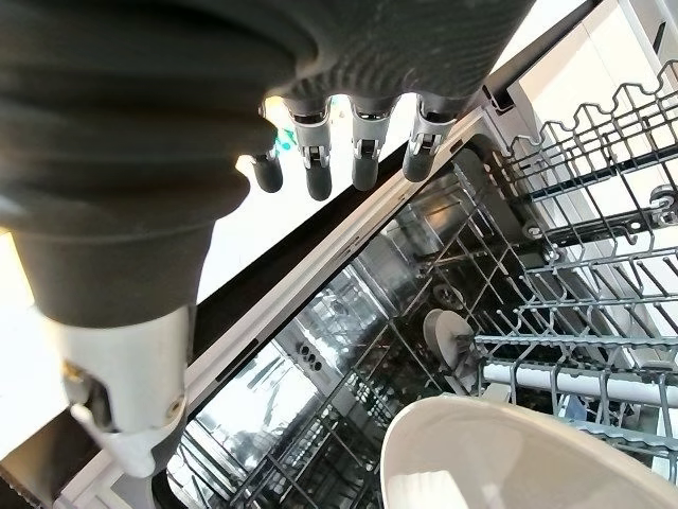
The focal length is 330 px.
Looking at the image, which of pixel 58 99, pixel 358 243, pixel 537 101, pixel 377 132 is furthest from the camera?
pixel 537 101

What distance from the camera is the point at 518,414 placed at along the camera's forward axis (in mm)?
116

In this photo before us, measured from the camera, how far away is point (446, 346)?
14.11 inches

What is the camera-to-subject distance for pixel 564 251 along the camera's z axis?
0.483 metres

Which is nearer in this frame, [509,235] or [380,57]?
[380,57]

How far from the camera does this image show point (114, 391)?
6.7cm

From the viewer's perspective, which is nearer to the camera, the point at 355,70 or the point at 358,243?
the point at 355,70

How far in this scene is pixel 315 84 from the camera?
75 mm

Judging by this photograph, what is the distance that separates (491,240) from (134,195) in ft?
1.656

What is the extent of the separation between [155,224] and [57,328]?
1.06 inches

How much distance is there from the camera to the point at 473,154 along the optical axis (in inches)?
18.66

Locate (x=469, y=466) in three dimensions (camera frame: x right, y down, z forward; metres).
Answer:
(0.075, 0.099, 0.170)

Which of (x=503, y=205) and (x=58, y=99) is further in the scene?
(x=503, y=205)

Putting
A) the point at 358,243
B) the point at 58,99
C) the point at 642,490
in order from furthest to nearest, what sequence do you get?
1. the point at 358,243
2. the point at 642,490
3. the point at 58,99

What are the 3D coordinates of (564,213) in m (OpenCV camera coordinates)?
(0.329, -0.079, 0.458)

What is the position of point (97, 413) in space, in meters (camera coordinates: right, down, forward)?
(-0.046, 0.029, 0.068)

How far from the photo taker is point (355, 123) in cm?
14.7

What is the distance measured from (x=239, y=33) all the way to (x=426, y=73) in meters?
0.046

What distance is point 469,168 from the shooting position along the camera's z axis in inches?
18.96

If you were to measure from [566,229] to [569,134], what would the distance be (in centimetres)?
13.0

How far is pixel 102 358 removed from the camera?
6.2 cm

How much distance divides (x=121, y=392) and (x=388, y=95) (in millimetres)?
90

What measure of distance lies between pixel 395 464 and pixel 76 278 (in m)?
0.196
